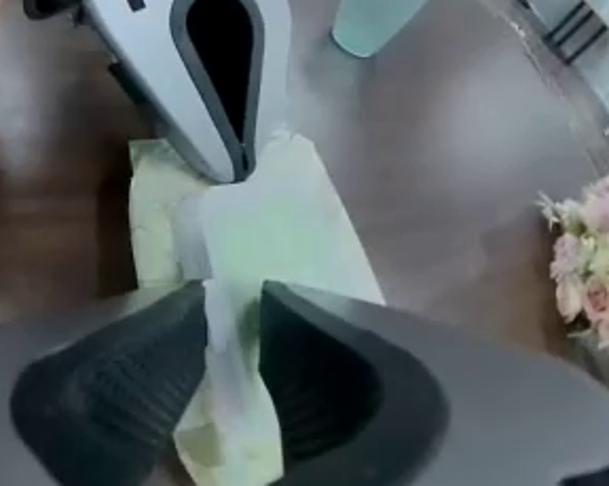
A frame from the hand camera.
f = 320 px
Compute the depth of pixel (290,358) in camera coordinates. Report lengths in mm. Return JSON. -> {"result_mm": 103}
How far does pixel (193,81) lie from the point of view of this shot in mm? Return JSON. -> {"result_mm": 107}
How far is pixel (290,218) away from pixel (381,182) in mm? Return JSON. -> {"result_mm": 129}
